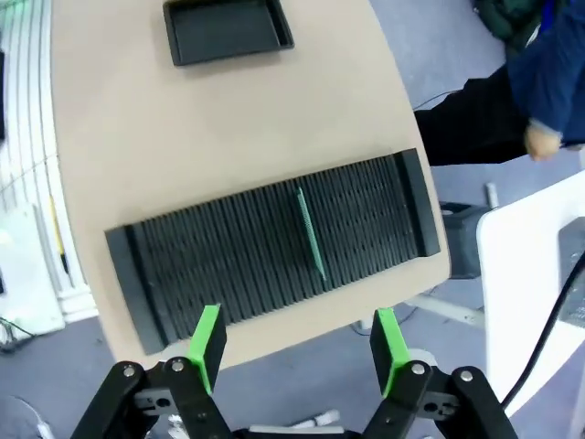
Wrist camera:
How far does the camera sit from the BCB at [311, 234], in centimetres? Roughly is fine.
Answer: 45 centimetres
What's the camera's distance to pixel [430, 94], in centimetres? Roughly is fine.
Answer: 160 centimetres
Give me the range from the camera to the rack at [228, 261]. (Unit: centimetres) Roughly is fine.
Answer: 44 centimetres
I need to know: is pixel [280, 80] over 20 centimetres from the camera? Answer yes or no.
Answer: yes
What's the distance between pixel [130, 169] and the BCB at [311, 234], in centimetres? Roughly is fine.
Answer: 28 centimetres
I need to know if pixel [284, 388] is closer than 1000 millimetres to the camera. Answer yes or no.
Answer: no
